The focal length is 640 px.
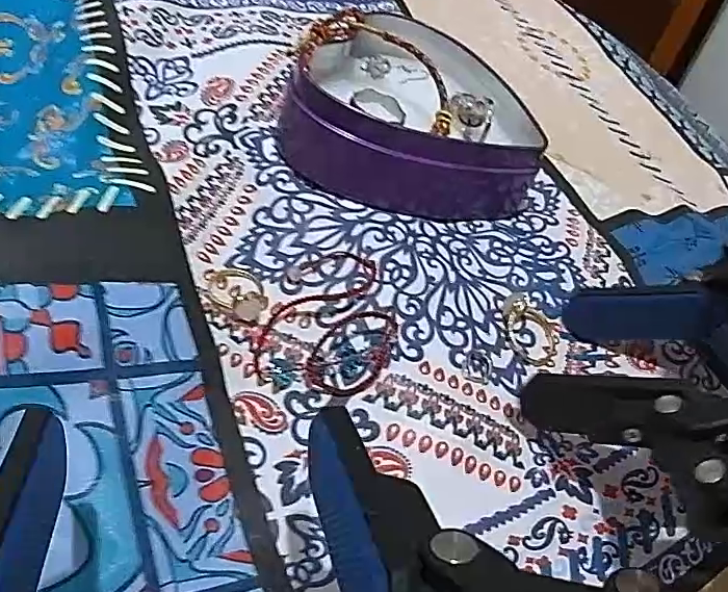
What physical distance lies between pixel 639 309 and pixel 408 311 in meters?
0.080

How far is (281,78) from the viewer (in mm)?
261

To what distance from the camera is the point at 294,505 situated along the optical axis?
169mm

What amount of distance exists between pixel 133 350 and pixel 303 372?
5.2cm

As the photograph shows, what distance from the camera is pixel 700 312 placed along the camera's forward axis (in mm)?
192

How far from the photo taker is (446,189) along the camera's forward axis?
227 mm

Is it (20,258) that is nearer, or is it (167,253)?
(20,258)

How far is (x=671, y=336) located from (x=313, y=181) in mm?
140

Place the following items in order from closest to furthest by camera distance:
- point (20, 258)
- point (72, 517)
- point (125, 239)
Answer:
point (72, 517), point (20, 258), point (125, 239)

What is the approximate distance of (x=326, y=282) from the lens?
0.211 meters

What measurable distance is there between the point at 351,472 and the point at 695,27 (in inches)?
53.56

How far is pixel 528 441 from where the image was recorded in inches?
7.59

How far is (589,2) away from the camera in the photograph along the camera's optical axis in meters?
1.949

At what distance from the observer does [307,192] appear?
0.229m

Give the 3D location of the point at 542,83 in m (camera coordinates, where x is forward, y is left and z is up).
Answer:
(0.355, -0.111, 0.121)

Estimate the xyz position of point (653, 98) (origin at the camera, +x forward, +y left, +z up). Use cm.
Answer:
(40.1, -21.0, 13.0)

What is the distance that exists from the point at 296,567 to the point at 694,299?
147 millimetres

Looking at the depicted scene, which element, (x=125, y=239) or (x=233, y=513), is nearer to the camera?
(x=233, y=513)

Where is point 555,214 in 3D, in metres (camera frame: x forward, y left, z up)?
(0.259, -0.082, 0.032)

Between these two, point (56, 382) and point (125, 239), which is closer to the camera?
point (56, 382)

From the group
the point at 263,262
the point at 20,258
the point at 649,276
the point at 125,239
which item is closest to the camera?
the point at 20,258

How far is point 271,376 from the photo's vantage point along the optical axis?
190 millimetres

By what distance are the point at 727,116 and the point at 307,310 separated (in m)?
1.285
